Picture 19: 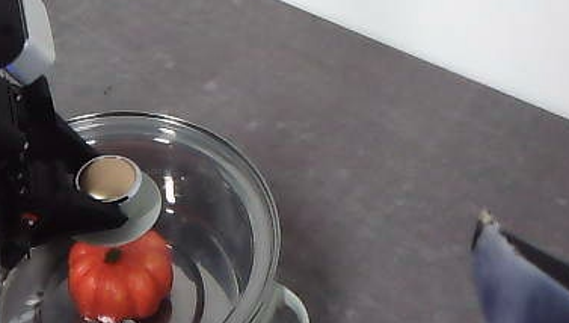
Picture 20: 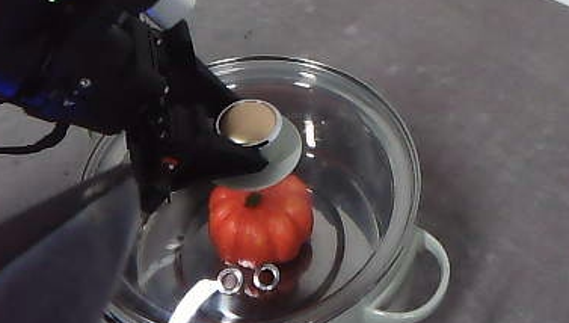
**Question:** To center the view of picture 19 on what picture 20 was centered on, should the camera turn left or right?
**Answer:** left

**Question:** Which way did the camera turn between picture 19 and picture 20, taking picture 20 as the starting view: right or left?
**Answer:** right

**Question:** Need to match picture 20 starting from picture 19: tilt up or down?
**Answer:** down

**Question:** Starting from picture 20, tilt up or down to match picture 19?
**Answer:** up

